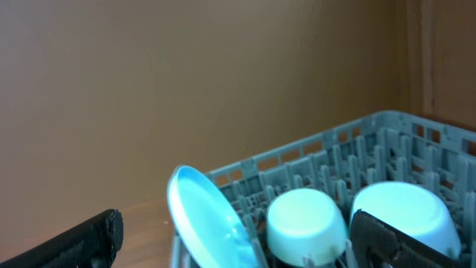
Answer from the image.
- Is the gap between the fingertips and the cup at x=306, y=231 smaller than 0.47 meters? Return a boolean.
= true
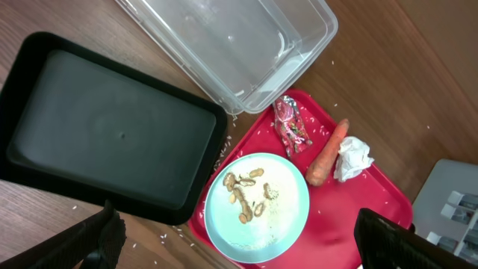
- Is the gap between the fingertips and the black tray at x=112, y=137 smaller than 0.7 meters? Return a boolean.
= true
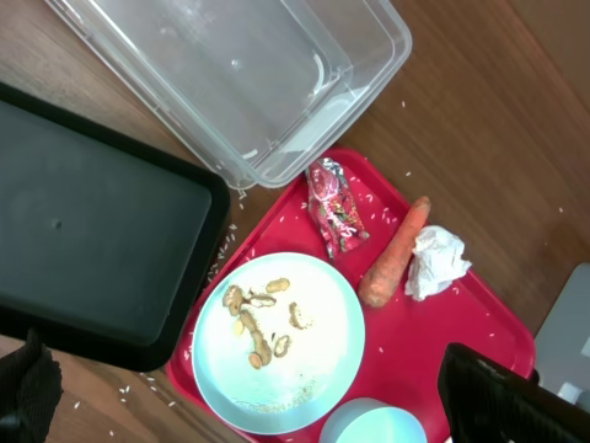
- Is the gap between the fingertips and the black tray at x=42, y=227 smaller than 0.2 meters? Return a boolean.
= false
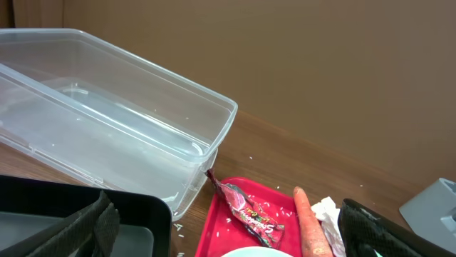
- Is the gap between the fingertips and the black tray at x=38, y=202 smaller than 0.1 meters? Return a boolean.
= false
